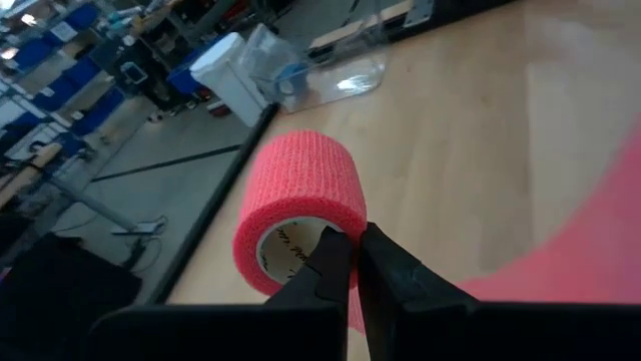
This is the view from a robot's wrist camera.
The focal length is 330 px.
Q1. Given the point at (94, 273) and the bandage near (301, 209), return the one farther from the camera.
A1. point at (94, 273)

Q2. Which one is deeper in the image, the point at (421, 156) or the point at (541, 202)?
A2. point at (421, 156)

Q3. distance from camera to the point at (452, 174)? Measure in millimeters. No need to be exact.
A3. 367

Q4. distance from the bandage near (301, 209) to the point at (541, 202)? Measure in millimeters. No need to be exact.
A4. 289

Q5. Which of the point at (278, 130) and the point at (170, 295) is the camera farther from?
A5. point at (278, 130)

